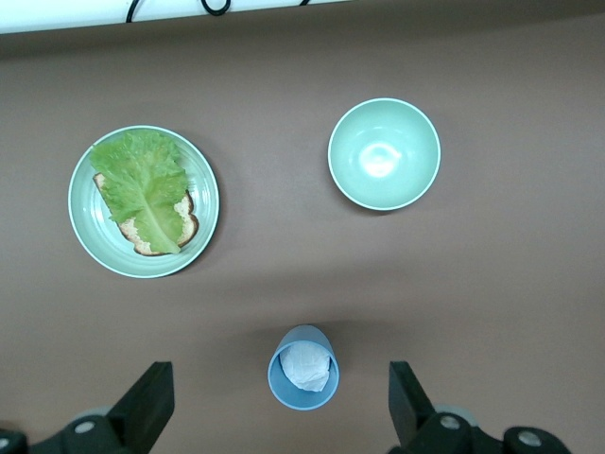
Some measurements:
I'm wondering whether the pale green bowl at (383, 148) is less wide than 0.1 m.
nope
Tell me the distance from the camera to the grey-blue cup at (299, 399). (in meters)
0.424 m
